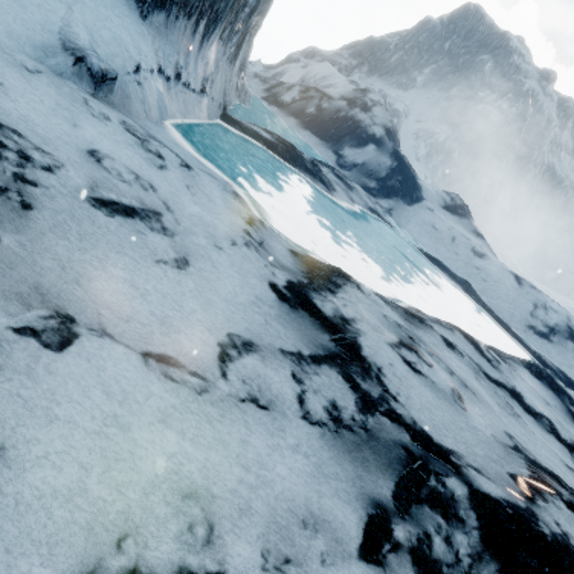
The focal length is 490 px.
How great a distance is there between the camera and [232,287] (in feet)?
23.5

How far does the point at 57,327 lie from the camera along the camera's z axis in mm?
3828

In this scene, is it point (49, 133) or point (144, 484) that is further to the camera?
point (49, 133)

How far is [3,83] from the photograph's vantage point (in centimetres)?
673

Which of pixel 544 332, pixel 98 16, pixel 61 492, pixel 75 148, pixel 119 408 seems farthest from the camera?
pixel 544 332

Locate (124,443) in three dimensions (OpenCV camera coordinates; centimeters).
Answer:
(-121, 115, 353)

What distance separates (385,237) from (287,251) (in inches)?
678

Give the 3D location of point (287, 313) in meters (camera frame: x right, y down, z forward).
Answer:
(-0.03, 0.40, 7.57)

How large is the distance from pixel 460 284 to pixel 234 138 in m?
18.2

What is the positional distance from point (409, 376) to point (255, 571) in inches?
195

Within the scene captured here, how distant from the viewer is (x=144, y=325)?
4815 millimetres

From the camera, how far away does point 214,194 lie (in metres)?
10.1

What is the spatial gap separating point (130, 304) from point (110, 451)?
1871mm

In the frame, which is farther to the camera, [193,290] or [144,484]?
[193,290]

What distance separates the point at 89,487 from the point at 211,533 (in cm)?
97

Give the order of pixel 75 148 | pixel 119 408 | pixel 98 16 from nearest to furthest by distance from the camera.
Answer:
pixel 119 408 → pixel 75 148 → pixel 98 16

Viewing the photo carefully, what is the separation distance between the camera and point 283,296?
7953 millimetres

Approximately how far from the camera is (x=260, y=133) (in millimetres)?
22995

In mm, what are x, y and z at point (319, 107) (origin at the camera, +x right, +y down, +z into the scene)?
(2598, -15398, 41974)

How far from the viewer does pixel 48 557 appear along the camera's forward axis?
8.62 ft

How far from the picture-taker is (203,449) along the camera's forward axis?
4.10 meters

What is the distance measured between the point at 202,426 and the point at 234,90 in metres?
26.6
